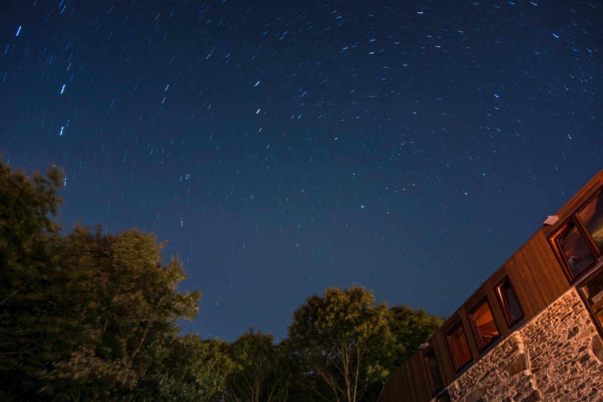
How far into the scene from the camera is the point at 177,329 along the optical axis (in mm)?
15172

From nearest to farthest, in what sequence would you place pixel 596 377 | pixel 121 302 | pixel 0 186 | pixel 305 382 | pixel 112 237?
pixel 596 377 → pixel 0 186 → pixel 121 302 → pixel 112 237 → pixel 305 382

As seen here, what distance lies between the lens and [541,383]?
914 cm

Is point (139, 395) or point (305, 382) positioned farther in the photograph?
point (305, 382)

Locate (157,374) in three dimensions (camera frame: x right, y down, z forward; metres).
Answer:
(-5.71, 6.89, 14.33)

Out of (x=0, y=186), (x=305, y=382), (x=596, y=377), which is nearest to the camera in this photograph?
(x=596, y=377)

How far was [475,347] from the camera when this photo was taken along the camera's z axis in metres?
12.0

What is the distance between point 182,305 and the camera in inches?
594

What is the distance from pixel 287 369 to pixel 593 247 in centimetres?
2119

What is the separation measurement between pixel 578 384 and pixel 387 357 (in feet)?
46.7

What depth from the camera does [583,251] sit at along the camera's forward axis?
9086 millimetres

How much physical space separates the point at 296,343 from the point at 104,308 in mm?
12343

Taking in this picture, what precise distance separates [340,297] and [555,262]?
43.9 ft

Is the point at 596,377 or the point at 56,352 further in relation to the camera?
the point at 56,352

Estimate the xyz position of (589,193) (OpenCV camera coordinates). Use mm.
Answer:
(6937, -174, 8672)

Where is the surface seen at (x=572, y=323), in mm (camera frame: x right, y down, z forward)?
(6445, 2908, 8586)

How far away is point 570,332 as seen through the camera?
8570mm

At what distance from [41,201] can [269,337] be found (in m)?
18.2

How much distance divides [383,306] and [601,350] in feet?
47.3

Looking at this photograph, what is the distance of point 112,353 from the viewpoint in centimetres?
1405

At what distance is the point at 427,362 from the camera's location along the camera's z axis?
14867 mm

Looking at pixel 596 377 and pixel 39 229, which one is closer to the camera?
pixel 596 377

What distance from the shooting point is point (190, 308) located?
15.1 meters
